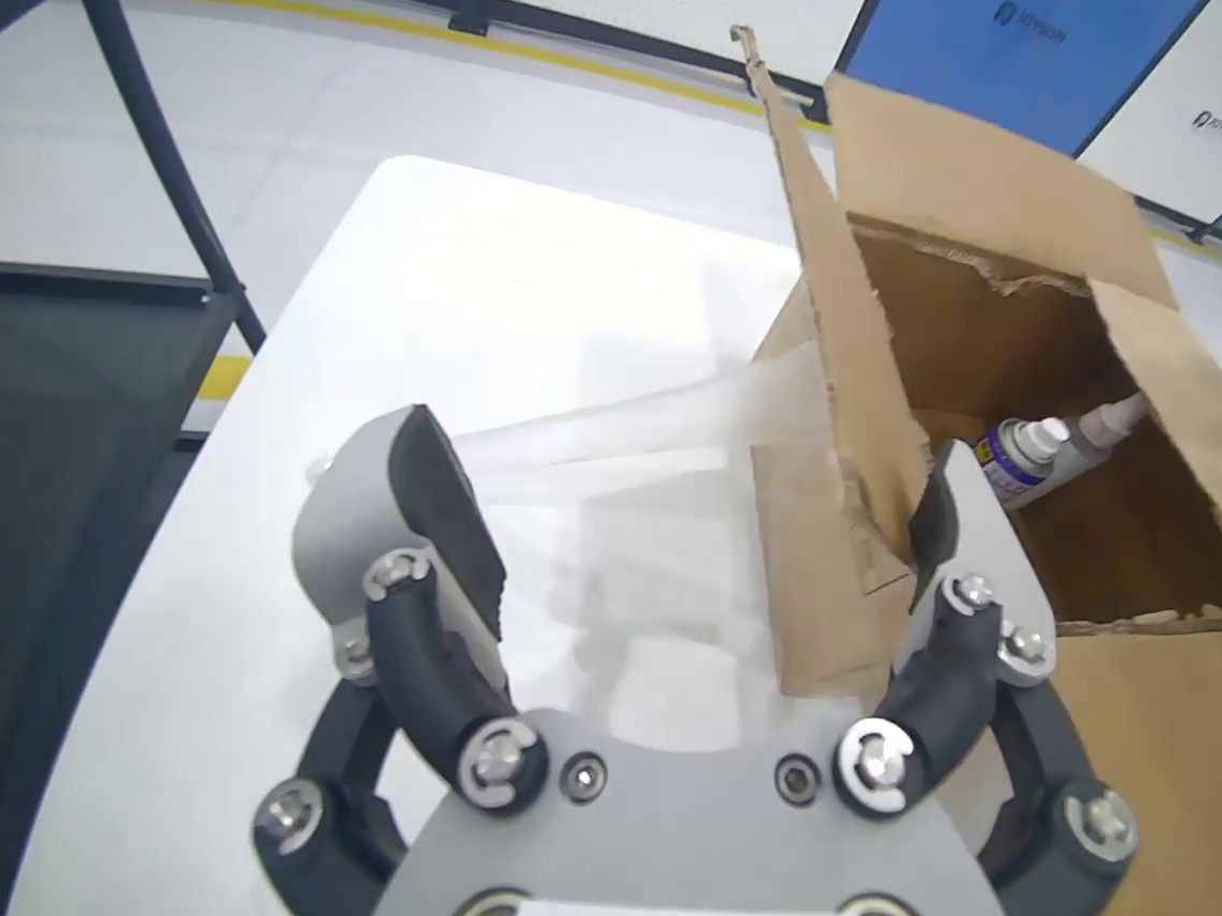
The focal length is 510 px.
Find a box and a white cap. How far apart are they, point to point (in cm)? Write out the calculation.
Box: at (979, 279), depth ≈ 33.5 cm
White cap: at (1041, 437), depth ≈ 30.9 cm
Offset in the image plane ≈ 10.7 cm
Depth offset = 33.5 - 30.9 = 2.6 cm
Total distance = √(offset in the image plane² + depth offset²) = √(10.7² + 2.6²) = 11.0 cm
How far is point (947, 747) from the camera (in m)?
0.062
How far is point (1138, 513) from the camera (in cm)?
35.3
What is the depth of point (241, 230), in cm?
113.0
